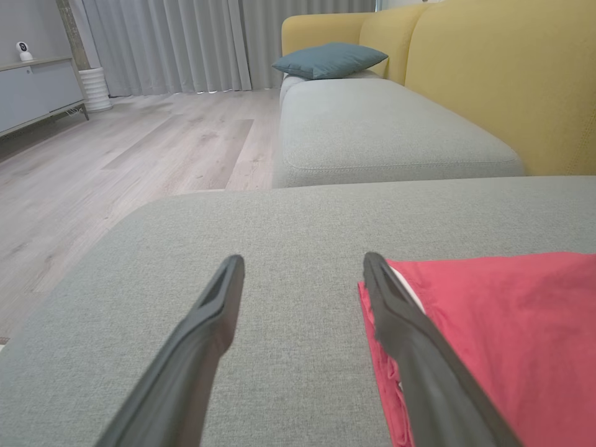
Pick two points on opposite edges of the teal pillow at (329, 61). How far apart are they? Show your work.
Real span ~ 53.7 cm
Endpoints: (283, 71), (378, 51)
Span in the image = sqrt((378 - 283)**2 + (71 - 51)**2) = 97 px
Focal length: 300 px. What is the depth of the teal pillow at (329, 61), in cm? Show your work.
Depth = focal length * real span / span in the image = 300 * 53.7 / 97 = 166.1 cm
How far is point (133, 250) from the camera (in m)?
0.36
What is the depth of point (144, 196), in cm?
130.3
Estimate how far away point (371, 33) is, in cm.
204.7
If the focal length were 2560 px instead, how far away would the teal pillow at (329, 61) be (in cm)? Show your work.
Depth = focal length * real span / span in the image = 2560 * 53.7 / 97 = 1417.2 cm
